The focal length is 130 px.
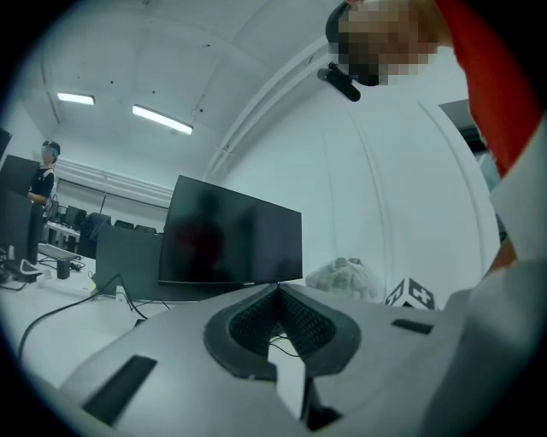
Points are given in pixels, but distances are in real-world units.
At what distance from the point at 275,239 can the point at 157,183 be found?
3.54m

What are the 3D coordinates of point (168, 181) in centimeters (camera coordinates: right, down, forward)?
(-266.7, -92.9, 265.3)

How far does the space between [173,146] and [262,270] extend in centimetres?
379.5

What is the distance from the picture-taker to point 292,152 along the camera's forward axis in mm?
1283

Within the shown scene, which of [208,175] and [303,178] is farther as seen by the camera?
[208,175]

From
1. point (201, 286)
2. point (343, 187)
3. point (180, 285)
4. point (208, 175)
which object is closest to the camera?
point (180, 285)

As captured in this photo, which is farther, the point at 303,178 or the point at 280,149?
the point at 280,149

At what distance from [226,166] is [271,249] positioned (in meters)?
3.19

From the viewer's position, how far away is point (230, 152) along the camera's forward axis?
8.035 feet

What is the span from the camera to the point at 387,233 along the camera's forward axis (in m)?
0.54

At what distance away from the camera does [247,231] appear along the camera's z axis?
50.9 cm

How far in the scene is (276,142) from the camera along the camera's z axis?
5.219 feet

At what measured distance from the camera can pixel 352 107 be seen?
31.58 inches

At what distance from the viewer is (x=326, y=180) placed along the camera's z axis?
35.75 inches

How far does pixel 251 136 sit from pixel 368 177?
2501 mm

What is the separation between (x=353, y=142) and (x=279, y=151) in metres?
0.93

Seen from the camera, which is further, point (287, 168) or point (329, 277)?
point (287, 168)

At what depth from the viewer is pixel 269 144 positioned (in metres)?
1.72

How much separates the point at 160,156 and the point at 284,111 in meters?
3.24

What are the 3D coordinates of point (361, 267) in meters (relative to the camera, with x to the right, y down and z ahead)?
(0.425, 0.242, 0.533)

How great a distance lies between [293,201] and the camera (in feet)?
3.69

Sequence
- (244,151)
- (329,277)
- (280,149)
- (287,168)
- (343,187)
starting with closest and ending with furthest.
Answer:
(329,277) → (343,187) → (287,168) → (280,149) → (244,151)

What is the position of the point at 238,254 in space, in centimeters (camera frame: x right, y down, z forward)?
(-13.5, 14.0, 46.8)
